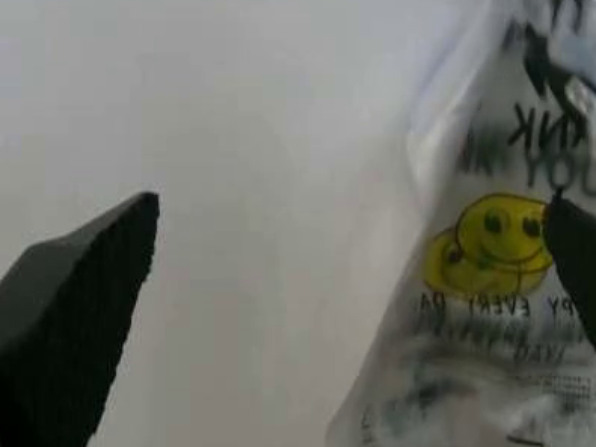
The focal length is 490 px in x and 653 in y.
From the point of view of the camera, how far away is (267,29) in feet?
1.44

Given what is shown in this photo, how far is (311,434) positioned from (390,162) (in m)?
0.23

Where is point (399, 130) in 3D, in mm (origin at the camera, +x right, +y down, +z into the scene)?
(99, -67, 467)

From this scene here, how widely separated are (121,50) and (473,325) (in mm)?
388

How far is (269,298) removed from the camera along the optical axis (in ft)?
1.59

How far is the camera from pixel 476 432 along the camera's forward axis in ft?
1.68

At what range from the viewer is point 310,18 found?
0.44 metres

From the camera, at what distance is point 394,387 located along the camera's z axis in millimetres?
486

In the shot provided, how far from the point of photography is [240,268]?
0.48 metres

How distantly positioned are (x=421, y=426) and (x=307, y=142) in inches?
9.86

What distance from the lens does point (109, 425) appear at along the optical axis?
1.616 feet

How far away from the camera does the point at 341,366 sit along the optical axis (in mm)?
504

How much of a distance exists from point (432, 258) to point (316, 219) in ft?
0.39

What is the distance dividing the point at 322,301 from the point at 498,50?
0.24m

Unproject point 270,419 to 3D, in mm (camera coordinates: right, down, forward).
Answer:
(-26, 150, 507)

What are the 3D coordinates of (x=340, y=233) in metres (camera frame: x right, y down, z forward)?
(0.043, 0.007, 0.479)

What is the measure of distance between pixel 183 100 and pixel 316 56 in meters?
0.12

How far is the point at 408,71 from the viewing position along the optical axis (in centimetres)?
45.7
